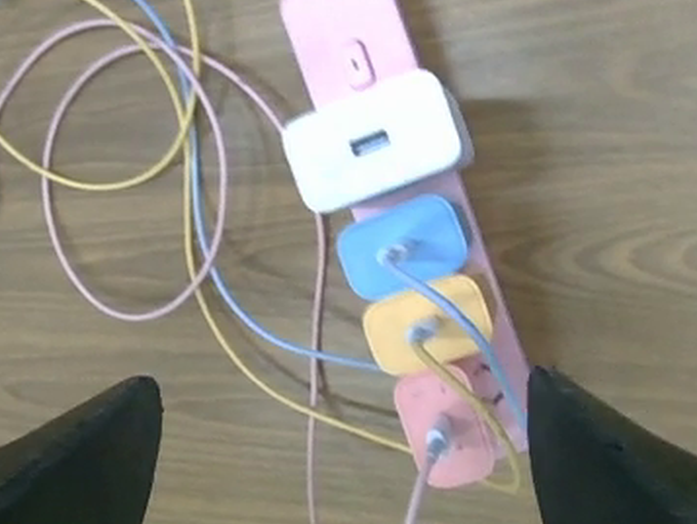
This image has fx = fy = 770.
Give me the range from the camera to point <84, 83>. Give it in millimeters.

Maybe 386 mm.

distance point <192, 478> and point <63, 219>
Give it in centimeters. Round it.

About 15 cm, straight-line.

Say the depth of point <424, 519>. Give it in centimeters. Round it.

Depth: 35 cm.

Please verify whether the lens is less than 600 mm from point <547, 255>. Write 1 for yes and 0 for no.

1

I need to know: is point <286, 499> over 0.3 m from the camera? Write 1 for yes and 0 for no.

1

